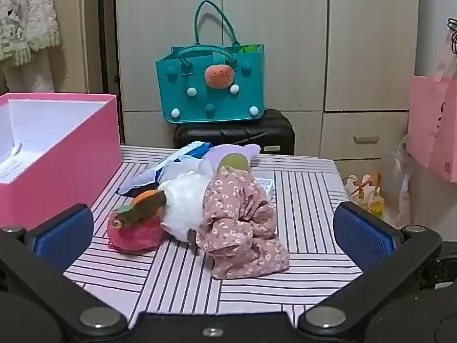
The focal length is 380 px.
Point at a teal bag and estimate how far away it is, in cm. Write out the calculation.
Location: (204, 82)
Endpoints: (155, 63), (263, 59)
Apparent span = √((263 - 155)² + (63 - 59)²) = 108 px
Actual span ≈ 29.6 cm
Depth = focal length · actual span / apparent span = 380 · 29.6 / 108 = 104.1 cm
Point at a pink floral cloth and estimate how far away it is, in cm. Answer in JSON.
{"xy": [238, 230], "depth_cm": 31.4}
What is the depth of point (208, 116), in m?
1.085
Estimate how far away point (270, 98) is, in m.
1.254
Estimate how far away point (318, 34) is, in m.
1.182
